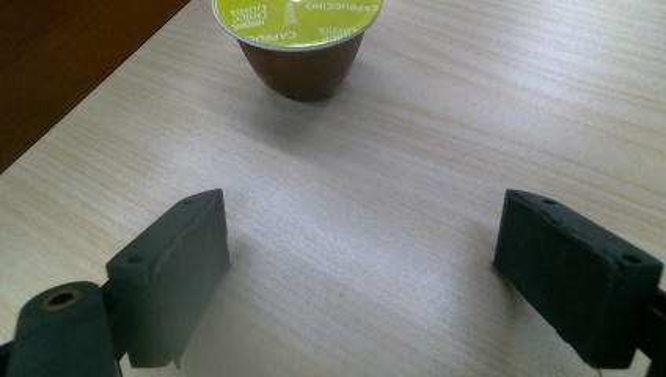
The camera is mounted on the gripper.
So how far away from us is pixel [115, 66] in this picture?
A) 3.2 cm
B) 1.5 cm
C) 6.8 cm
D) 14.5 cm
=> D)
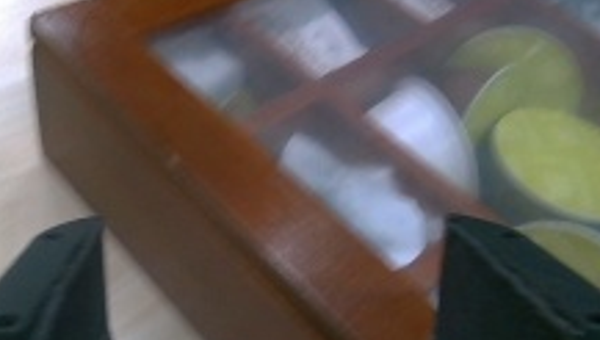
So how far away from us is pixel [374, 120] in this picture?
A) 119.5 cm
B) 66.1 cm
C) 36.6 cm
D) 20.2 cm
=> D)
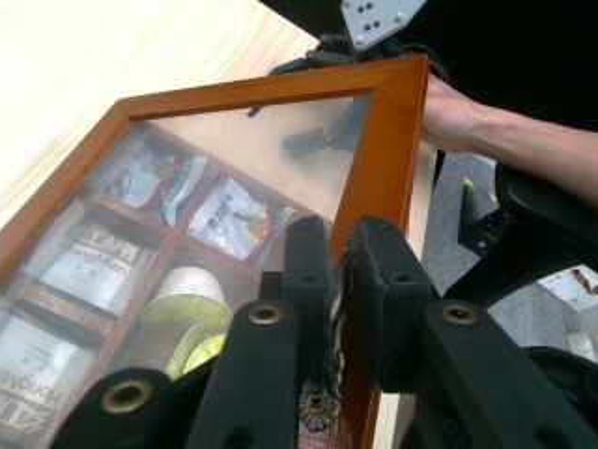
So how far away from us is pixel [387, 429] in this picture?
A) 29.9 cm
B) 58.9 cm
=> A)
